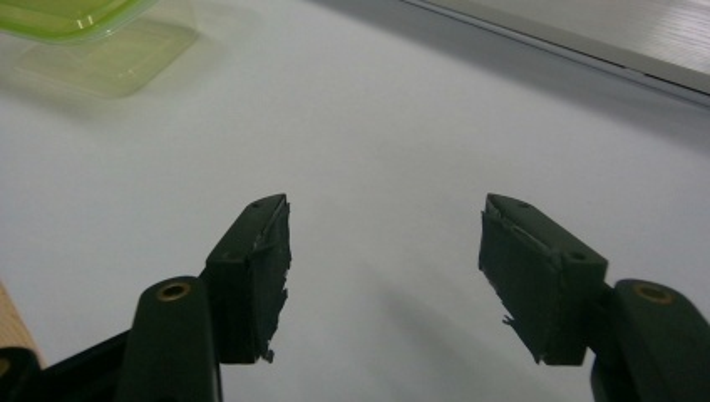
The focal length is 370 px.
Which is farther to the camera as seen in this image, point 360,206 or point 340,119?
point 340,119

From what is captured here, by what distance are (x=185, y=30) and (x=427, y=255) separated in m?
0.258

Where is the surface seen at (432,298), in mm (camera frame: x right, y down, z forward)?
(32, 40, 148)

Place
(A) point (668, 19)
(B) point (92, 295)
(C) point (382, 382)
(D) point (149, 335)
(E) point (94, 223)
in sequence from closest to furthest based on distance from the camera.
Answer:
(D) point (149, 335), (C) point (382, 382), (B) point (92, 295), (E) point (94, 223), (A) point (668, 19)

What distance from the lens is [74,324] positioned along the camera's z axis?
153mm

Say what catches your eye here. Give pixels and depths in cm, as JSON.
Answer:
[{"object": "container", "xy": [74, 19], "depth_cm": 19.5}]

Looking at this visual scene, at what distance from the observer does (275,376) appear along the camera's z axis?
0.136 metres

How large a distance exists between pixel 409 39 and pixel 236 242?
22.3 centimetres

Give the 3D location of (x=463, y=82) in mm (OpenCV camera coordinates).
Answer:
(66, -72, 221)

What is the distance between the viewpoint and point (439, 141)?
19.6 cm

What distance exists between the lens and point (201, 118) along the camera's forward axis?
0.221 m

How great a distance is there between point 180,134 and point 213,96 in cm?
3.6

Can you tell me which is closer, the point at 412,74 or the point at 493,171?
the point at 493,171

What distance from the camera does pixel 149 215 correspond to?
0.182m

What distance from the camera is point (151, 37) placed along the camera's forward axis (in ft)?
0.918

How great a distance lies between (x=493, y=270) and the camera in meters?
0.091

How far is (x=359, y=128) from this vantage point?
0.206 meters

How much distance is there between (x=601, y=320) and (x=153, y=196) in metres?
0.195
